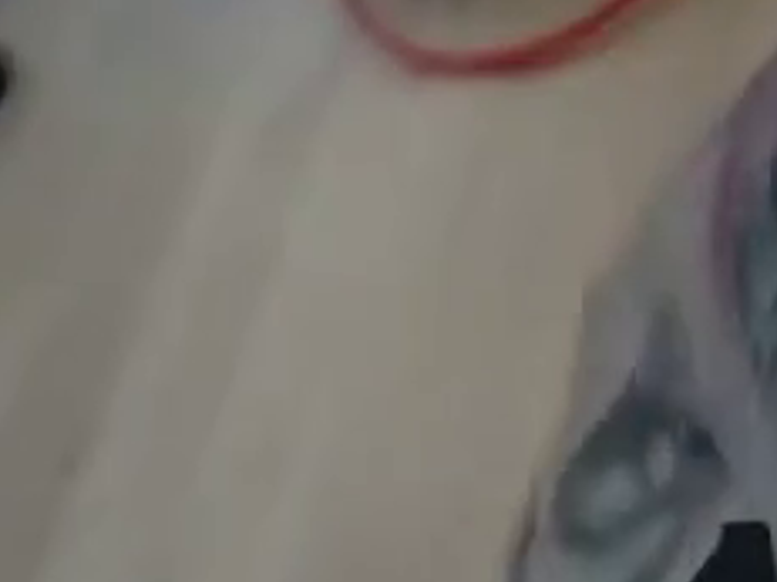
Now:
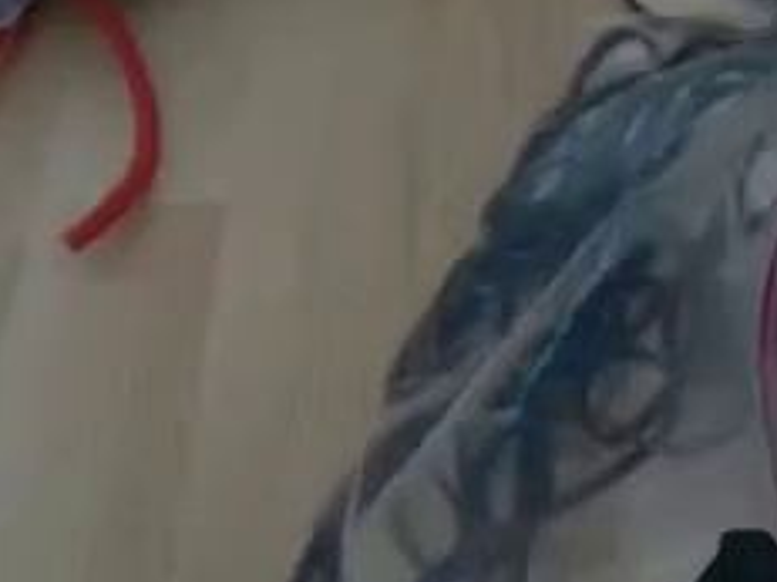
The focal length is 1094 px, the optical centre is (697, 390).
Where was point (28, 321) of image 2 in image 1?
[750, 136]
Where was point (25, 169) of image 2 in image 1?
[742, 9]
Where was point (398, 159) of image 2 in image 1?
out of view
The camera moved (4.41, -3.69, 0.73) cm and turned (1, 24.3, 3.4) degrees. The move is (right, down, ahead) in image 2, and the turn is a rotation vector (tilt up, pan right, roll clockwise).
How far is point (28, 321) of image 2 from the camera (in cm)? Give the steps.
Match in image 1: (750, 136)
Lens distortion: small
Without the rotation = (750, 136) rotated by (-1, -24.3, -3.4) degrees = (250, 149)
Shift in x = 250 - 28 = 222 px
Pixels from centre = 250 - 697 = -447 px
Depth = (focal length × move right - pixels from centre × move ahead) / shift = (1094 × 4.41 - (-447) × 0.73) / 222 = (4824.54 - (-326.31)) / 222 = 5150.85 / 222 = 23.2 cm
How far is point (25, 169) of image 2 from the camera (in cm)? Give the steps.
Match in image 1: (742, 9)
Lens distortion: too large to triangulate
Depth by eye ≈ 23.9 cm
